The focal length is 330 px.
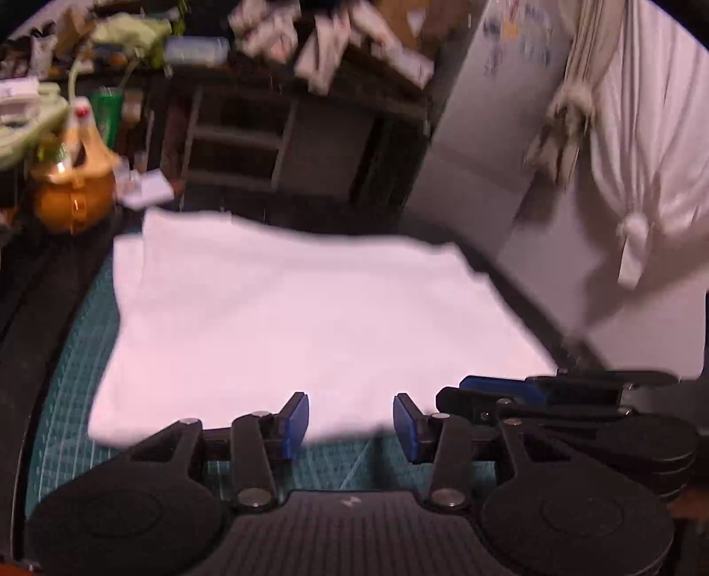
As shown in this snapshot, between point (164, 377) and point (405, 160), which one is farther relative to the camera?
point (405, 160)

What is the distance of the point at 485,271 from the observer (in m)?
0.51

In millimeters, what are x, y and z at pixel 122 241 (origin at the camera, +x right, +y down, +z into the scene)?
(-204, -73, 237)

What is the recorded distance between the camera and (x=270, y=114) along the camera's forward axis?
1124 mm

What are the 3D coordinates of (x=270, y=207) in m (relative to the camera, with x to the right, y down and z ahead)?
(-0.115, -0.163, 0.434)

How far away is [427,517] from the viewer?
52 mm

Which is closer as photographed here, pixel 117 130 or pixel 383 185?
pixel 117 130

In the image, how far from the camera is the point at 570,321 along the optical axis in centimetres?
104.7

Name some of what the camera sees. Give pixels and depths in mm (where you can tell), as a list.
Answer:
- green cutting mat (66, 421)
- white garment (310, 319): 232 mm

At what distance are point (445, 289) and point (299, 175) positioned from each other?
1395mm

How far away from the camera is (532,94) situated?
88.1cm

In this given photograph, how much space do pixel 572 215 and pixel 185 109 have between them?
5.218ft

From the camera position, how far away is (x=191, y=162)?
117.4 centimetres

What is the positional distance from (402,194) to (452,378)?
41.59 inches

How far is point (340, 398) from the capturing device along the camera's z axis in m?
0.19

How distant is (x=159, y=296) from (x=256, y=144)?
1.27m

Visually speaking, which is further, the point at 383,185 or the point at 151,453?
the point at 383,185

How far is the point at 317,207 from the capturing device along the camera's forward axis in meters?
0.49
